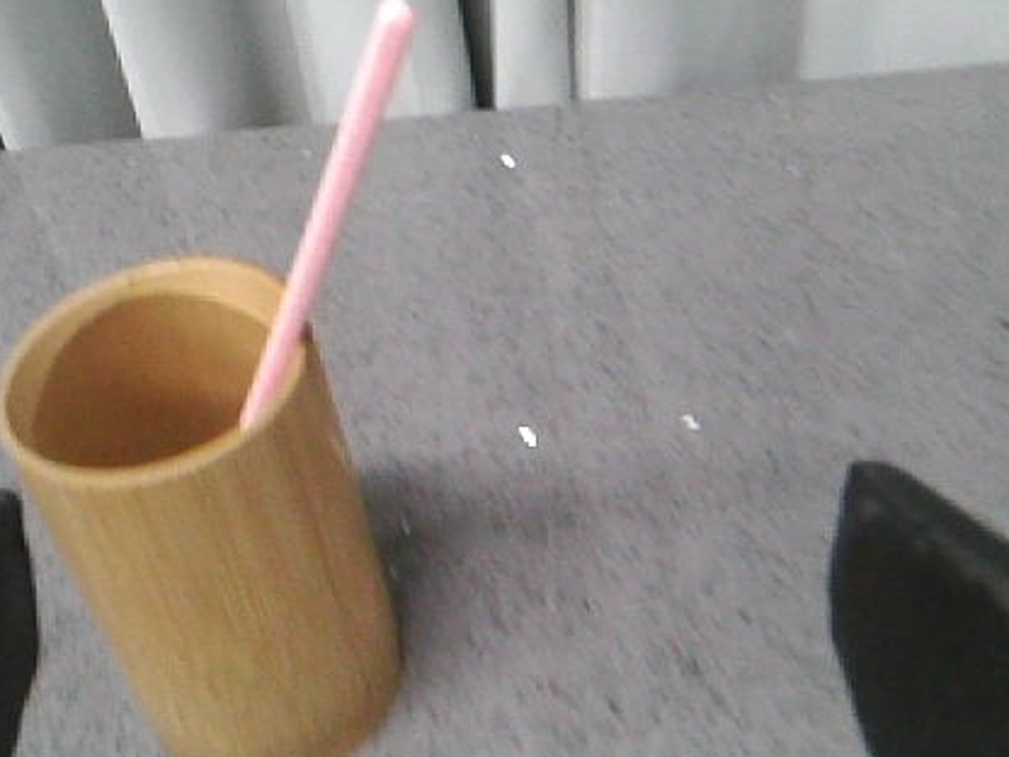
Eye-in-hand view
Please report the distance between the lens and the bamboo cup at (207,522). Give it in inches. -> From the lens, the bamboo cup at (207,522) is about 10.8 inches away.
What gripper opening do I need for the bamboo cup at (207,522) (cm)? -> The bamboo cup at (207,522) measures 7.2 centimeters across.
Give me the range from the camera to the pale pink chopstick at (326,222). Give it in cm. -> In camera coordinates, the pale pink chopstick at (326,222) has a depth of 27.3 centimeters.
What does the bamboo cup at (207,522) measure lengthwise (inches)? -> The longest side of the bamboo cup at (207,522) is approximately 5.9 inches.
